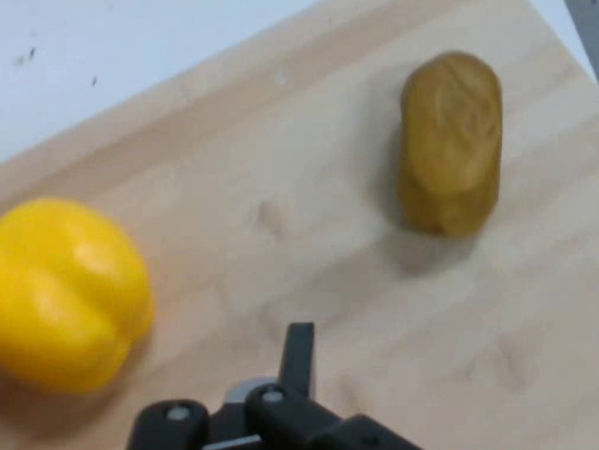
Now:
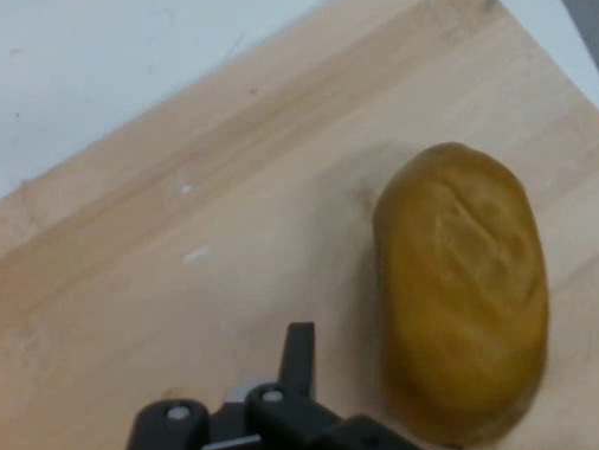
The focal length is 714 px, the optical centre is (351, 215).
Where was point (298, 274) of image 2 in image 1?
[351, 138]
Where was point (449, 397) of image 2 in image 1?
[436, 187]
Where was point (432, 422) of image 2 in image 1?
[426, 206]
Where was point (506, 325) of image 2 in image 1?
[474, 149]
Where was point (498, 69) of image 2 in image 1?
[498, 15]
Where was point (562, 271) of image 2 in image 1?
[527, 147]
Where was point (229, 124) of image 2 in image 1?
[312, 43]
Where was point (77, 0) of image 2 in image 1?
out of view
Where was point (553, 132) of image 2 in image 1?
[531, 58]
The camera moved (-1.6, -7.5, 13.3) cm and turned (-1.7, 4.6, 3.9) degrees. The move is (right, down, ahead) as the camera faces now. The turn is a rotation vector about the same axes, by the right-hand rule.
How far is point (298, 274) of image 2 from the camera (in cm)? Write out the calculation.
Match in image 1: (351, 138)
Lens distortion: small
Corrected for the turn = (351, 138) rotated by (1.7, -4.6, -3.9) degrees = (287, 118)
Disparity in y = 118 - 274 = -156 px
Pixels from centre = 118 - 215 = -97 px
Depth = (focal length × move down - pixels from centre × move ahead) / disparity = (714 × (-7.5) - (-97) × 13.3) / (-156) = (-5355 - (-1290.1)) / (-156) = -4064.9 / (-156) = 26.1 cm
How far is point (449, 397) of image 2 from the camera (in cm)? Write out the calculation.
Match in image 1: (436, 187)
Lens distortion: small
Corrected for the turn = (436, 187) rotated by (1.7, -4.6, -3.9) degrees = (376, 162)
Disparity in y = 162 - 397 = -235 px
Pixels from centre = 162 - 215 = -53 px
Depth = (focal length × move down - pixels from centre × move ahead) / disparity = (714 × (-7.5) - (-53) × 13.3) / (-235) = (-5355 - (-704.9)) / (-235) = -4650.1 / (-235) = 19.8 cm
